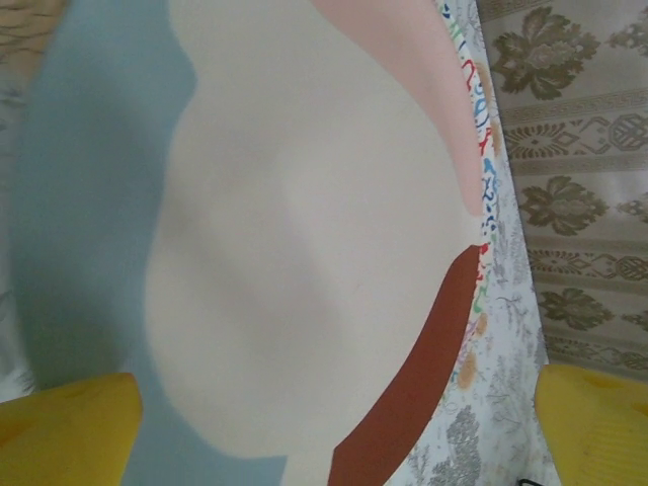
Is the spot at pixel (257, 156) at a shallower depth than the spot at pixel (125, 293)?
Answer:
No.
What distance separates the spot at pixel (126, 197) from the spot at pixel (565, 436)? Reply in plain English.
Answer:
About 126 millimetres.
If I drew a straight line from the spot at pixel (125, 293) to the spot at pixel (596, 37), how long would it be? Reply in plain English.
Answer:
About 333 millimetres, straight-line.
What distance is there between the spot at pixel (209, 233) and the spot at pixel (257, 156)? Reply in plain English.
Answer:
approx 34 millimetres
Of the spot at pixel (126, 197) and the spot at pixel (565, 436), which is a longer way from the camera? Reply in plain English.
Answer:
Probably the spot at pixel (126, 197).
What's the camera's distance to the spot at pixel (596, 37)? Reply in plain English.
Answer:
Its depth is about 273 millimetres.
